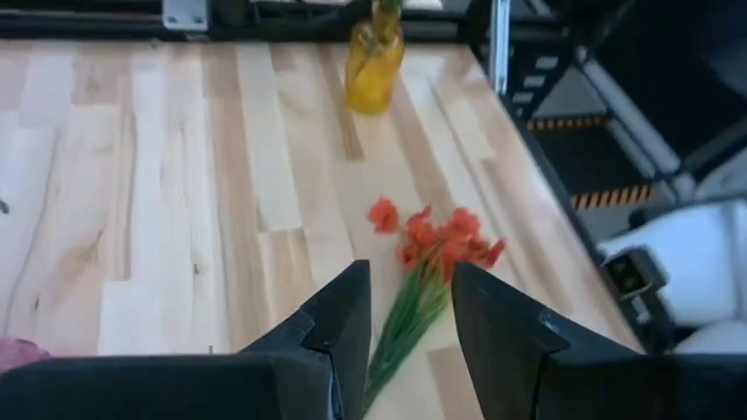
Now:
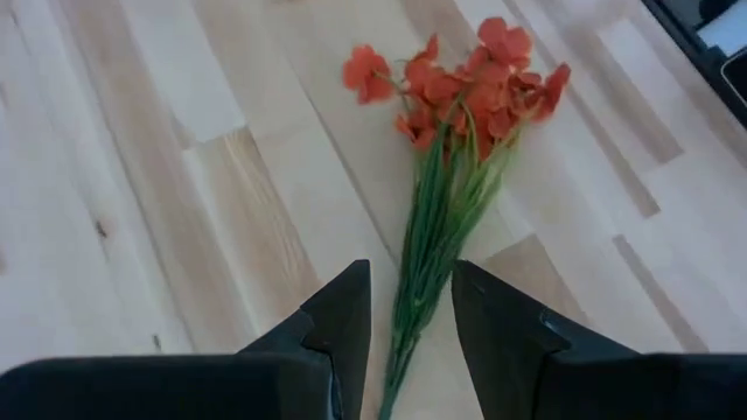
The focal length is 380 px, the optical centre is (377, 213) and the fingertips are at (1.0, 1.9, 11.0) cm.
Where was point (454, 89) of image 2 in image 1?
[434, 238]
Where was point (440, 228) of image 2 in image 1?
[409, 320]
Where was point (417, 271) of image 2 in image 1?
[389, 344]
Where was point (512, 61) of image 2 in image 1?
[470, 231]
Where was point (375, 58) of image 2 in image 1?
[391, 208]
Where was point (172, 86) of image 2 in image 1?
[263, 193]
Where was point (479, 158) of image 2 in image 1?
[442, 282]
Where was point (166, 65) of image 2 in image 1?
[263, 180]
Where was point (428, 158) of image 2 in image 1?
[411, 275]
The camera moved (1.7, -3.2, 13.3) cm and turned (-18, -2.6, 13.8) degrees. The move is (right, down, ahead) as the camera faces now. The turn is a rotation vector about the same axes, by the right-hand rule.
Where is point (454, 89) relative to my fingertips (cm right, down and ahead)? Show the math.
Same point in image 1: (434, 238)
Lens distortion: small, but the point shifts too little to triangulate reliably
Estimated depth ~ 21.3 cm
Right of the camera = (x - centre x) * depth / focal length = (454 - 377) * 21.3 / 380 = 4.3 cm
Down from the camera = (y - centre y) * depth / focal length = (89 - 213) * 21.3 / 380 = -7.0 cm
Offset = (right, down, depth) - fingertips = (4.3, -7.0, 21.3) - (1.0, 1.9, 11.0) = (3.3, -8.9, 10.3) cm
Between the fingers? no
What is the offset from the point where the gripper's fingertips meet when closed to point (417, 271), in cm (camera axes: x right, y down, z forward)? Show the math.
Same point in image 1: (389, 344)
Lens distortion: small
Without the rotation = (389, 344) rotated by (18, 2.6, -13.8) degrees = (421, 213)
Disparity in y = 213 - 271 = -58 px
Pixels from centre = 213 - 213 = 0 px
Depth = (focal length * move down - pixels from centre * move ahead) / disparity = (380 * (-3.2) - 0 * 13.3) / (-58) = (-1216 - 0) / (-58) = -1216 / (-58) = 21.0 cm
Right of the camera = (x - centre x) * depth / focal length = (417 - 377) * 21.0 / 380 = 2.2 cm
Down from the camera = (y - centre y) * depth / focal length = (271 - 213) * 21.0 / 380 = 3.2 cm
Offset = (right, down, depth) - fingertips = (2.2, 3.2, 21.0) - (1.0, 1.9, 11.0) = (1.2, 1.3, 10.0) cm
Between the fingers? no
